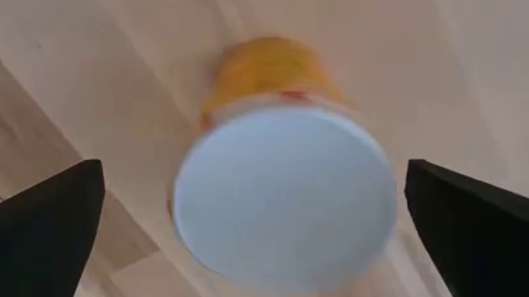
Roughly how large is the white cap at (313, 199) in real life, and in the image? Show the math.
Actual size ≈ 4.6 cm
Opposite edges: (174, 199), (395, 199)
Size in the image = 395 - 174 = 221 px
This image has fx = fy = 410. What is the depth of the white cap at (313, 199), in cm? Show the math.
Depth = focal length * actual size / size in the image = 410 * 4.6 / 221 = 8.5 cm
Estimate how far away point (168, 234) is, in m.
0.17
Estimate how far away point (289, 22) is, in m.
0.14
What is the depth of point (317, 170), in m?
0.08
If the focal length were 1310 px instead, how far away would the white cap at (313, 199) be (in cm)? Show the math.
Depth = focal length * actual size / size in the image = 1310 * 4.6 / 221 = 27.3 cm
